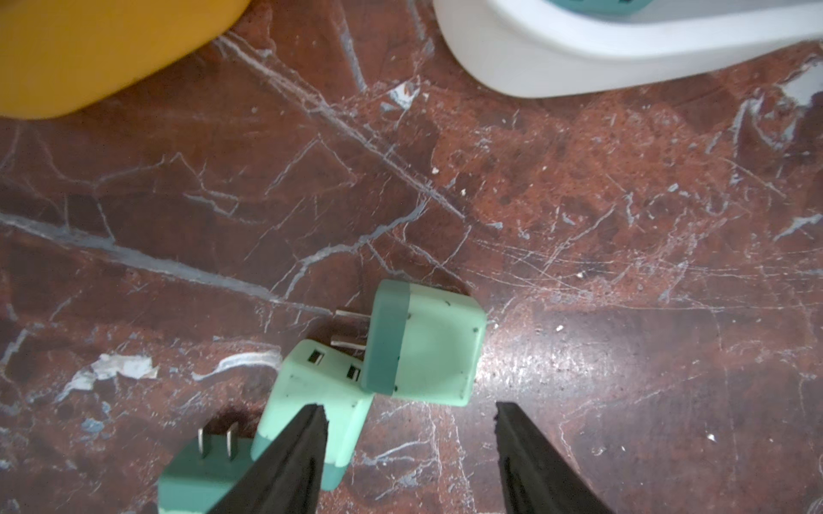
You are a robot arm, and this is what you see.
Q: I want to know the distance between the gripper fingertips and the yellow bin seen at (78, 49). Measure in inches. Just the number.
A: 6
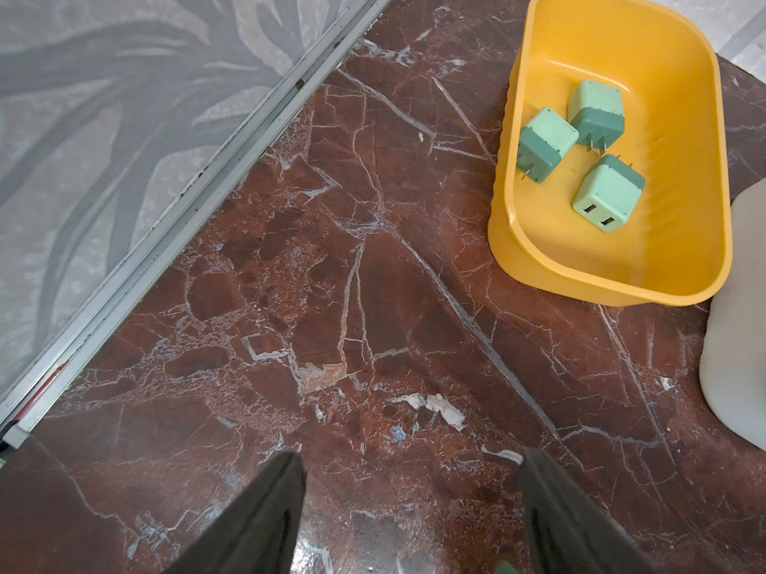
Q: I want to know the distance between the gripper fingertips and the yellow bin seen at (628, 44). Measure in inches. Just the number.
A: 15
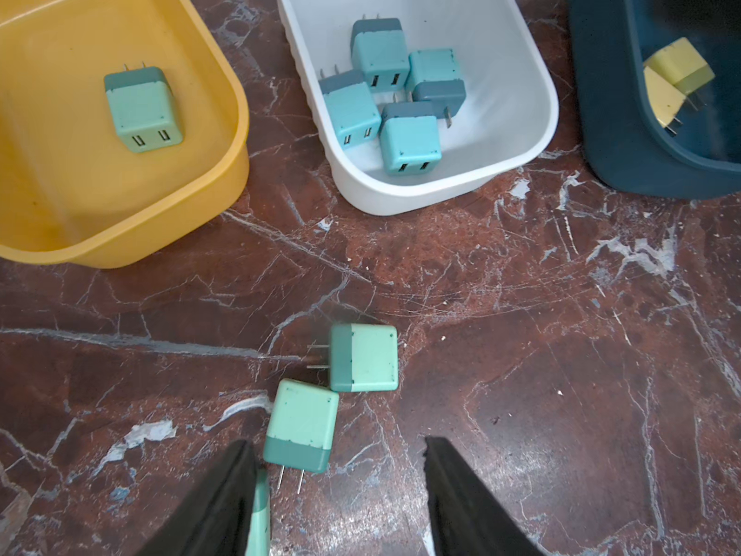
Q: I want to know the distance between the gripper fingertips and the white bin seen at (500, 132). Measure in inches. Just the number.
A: 10
